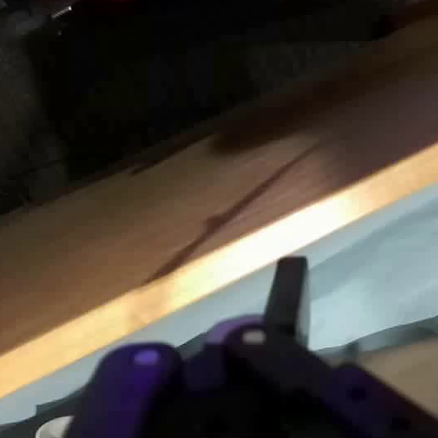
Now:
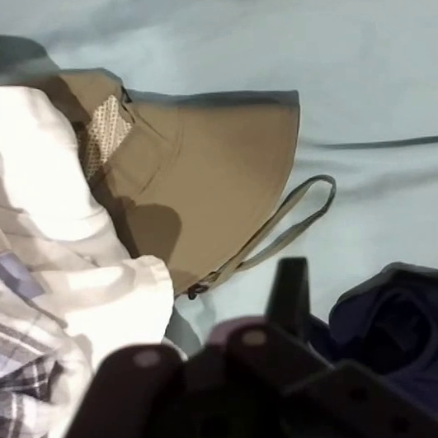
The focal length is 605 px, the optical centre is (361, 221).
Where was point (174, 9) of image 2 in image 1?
[338, 279]
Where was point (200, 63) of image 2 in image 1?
[362, 313]
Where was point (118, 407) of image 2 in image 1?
on the gripper
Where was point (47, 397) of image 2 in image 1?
out of view
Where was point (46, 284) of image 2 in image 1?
out of view
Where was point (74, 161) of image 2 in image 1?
hidden
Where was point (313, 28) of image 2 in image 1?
out of view
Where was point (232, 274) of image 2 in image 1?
out of view
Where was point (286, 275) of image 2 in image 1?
on the gripper
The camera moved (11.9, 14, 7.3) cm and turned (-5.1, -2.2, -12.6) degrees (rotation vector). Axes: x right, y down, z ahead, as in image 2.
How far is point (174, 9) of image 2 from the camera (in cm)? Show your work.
Match in image 1: (338, 279)
Lens distortion: small
Without the rotation = (338, 279) rotated by (5.1, 2.2, 12.6) degrees = (355, 222)
Disparity in y = 222 - 9 = 213 px
Pixels from centre = 222 - 221 = 1 px
Depth = (focal length * move down - pixels from centre * move ahead) / disparity = (605 * 14 - 1 * 7.3) / 213 = (8470 - 7.3) / 213 = 8462.7 / 213 = 39.7 cm
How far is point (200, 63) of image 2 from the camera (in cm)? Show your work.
Match in image 1: (362, 313)
Lens distortion: small
Without the rotation = (362, 313) rotated by (5.1, 2.2, 12.6) degrees = (371, 259)
Disparity in y = 259 - 63 = 196 px
Pixels from centre = 259 - 221 = 38 px
Depth = (focal length * move down - pixels from centre * move ahead) / disparity = (605 * 14 - 38 * 7.3) / 196 = (8470 - 277.4) / 196 = 8192.6 / 196 = 41.8 cm
